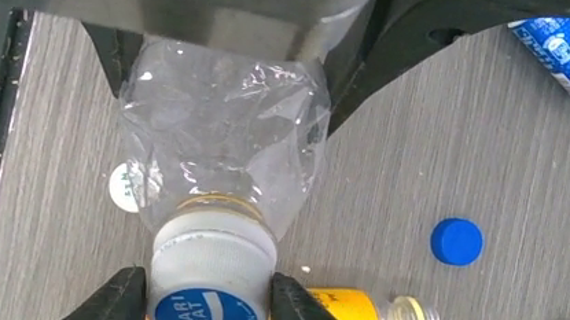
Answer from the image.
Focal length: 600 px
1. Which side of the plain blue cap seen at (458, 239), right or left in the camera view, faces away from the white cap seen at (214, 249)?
Right.
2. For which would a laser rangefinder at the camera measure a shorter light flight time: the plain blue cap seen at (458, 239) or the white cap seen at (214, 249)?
The white cap.
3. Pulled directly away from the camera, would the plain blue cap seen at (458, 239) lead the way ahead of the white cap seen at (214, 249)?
Yes.
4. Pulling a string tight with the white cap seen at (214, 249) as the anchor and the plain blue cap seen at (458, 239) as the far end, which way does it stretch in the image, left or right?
Right.
